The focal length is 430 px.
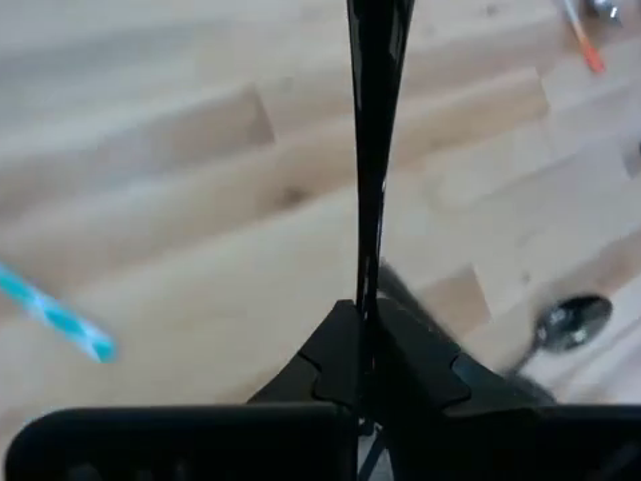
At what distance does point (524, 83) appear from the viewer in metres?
0.378

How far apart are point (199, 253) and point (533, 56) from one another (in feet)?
1.119

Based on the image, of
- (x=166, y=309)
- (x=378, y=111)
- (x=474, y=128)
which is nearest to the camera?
(x=378, y=111)

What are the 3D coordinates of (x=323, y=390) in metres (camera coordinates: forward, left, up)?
(0.062, 0.000, -0.022)

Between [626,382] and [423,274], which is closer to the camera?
[423,274]

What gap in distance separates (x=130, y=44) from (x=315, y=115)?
120 mm

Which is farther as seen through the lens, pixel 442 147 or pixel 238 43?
pixel 442 147

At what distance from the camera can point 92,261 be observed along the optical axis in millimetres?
233

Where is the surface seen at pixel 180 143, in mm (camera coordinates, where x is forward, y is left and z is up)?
(259, 83, 58)

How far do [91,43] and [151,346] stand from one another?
0.573 ft

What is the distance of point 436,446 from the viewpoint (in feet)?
0.195

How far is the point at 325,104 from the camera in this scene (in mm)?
299

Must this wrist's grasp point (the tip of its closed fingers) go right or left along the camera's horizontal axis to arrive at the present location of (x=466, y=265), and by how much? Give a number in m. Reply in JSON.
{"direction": "right", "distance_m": 0.101}

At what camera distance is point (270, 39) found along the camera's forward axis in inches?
11.38

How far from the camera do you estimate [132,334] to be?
237 mm

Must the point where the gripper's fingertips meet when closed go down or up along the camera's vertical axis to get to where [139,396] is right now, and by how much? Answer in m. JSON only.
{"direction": "down", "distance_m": 0.064}

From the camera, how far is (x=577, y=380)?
14.31 inches

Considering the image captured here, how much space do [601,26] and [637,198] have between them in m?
0.177

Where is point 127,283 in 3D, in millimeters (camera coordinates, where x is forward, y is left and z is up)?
(238, 106, -24)

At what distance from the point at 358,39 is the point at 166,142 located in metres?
0.210

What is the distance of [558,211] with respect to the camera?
1.236 feet

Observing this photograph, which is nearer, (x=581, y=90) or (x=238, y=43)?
(x=238, y=43)

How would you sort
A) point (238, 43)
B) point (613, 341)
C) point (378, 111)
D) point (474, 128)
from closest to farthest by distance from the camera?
point (378, 111)
point (238, 43)
point (474, 128)
point (613, 341)

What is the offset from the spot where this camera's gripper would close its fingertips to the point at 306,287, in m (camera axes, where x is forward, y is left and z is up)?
(0.169, 0.020, -0.010)

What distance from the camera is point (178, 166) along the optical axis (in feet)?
0.841

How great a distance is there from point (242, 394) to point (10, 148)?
0.600 ft

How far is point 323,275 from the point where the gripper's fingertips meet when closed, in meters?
0.175
